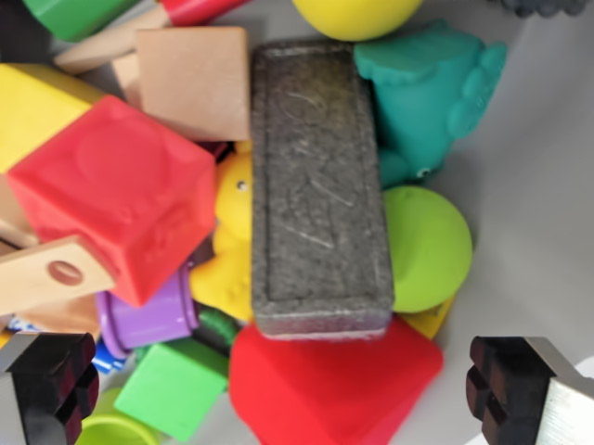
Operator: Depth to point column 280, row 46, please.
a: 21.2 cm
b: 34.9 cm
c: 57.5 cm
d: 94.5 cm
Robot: a
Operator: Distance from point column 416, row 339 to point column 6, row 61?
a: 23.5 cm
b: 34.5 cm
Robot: a
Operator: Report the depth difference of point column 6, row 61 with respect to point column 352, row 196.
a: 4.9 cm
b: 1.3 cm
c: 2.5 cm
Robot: a
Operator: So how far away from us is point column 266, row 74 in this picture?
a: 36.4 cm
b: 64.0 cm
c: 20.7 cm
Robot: c
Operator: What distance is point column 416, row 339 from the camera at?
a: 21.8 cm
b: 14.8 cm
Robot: a
